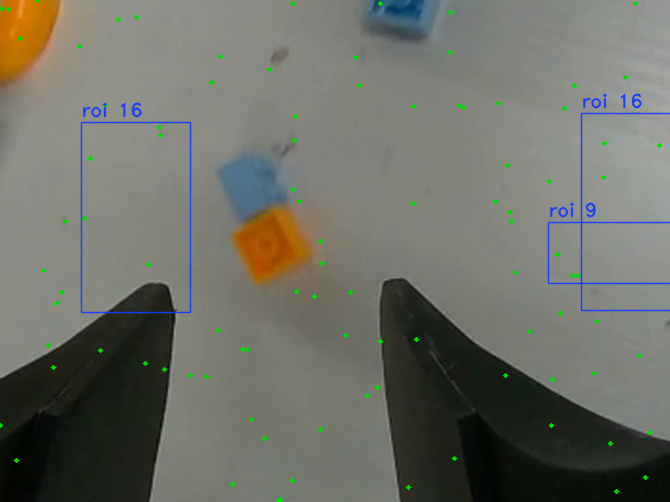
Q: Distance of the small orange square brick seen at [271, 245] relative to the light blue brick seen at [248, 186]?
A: 17 millimeters
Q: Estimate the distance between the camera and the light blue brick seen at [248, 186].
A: 201 millimeters
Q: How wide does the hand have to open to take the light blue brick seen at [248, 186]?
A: 15 millimeters
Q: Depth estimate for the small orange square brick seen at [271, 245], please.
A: 203 millimeters
